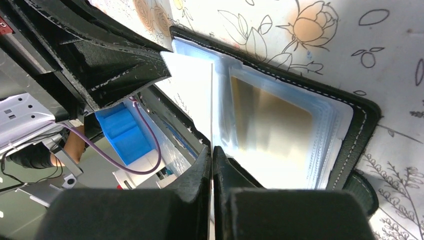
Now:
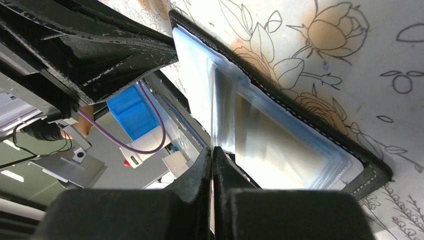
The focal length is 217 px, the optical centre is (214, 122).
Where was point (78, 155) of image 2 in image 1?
[69, 182]
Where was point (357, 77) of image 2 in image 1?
[334, 60]
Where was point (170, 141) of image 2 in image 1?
[165, 165]
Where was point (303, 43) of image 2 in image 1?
[290, 38]
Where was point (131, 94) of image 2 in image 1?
[126, 118]
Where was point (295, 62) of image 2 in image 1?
[285, 57]
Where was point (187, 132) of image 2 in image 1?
[183, 149]
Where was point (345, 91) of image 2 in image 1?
[327, 74]
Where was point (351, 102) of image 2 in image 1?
[332, 83]
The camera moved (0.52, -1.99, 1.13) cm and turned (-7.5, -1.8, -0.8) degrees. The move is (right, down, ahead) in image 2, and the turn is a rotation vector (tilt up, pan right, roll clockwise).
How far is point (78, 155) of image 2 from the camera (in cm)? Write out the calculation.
Same point in image 1: (69, 182)
Lens distortion: small
Without the rotation = (69, 182) rotated by (7.5, 1.8, 0.8) degrees = (82, 150)
Disparity in y = 150 - 155 = -5 px, too small to triangulate
Depth ≈ 88.8 cm
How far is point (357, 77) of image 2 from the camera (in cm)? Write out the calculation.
Same point in image 1: (334, 60)
Lens distortion: small
Without the rotation = (334, 60) rotated by (7.5, 1.8, 0.8) degrees = (350, 28)
Disparity in y = 28 - 77 = -49 px
Pixels from centre = 28 - 122 = -94 px
Depth = (focal length * move down - pixels from centre * move ahead) / disparity = (217 * (-1.99) - (-94) * 1.13) / (-49) = (-431.83 - (-106.22)) / (-49) = -325.61 / (-49) = 6.6 cm
